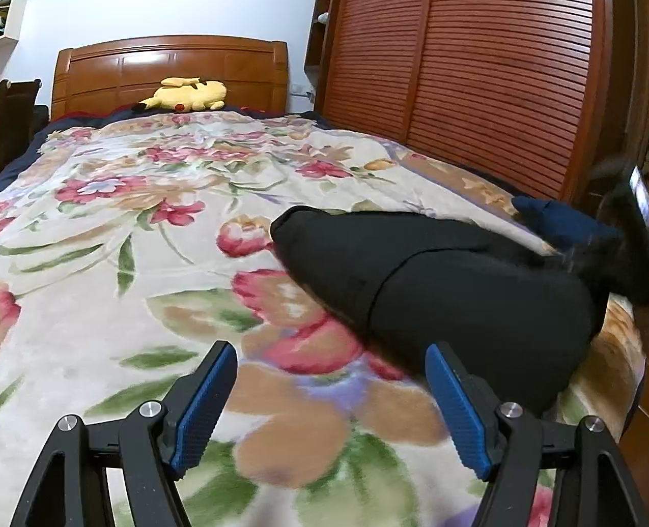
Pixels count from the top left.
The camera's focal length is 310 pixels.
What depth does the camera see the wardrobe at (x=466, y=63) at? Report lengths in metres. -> 0.788 metres
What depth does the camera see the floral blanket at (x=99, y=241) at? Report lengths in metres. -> 0.329 metres
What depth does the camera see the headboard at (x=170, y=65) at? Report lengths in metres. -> 1.263 metres
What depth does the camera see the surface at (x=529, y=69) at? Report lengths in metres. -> 0.612 metres
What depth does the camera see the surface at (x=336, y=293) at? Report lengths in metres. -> 0.256 metres
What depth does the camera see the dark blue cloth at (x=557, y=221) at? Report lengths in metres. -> 0.450 metres
